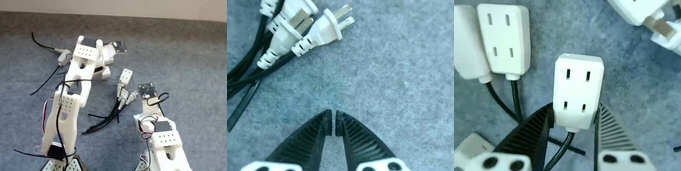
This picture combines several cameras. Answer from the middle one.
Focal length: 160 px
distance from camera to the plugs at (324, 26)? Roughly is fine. The camera is 11 centimeters from the plugs at (324, 26).
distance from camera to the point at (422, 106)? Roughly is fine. The camera is 13 centimeters from the point at (422, 106).
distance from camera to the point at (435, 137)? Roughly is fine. The camera is 13 centimeters from the point at (435, 137).
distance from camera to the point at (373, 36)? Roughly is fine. The camera is 13 centimeters from the point at (373, 36).
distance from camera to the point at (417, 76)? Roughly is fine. The camera is 13 centimeters from the point at (417, 76).
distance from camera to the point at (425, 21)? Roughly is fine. The camera is 13 centimeters from the point at (425, 21).
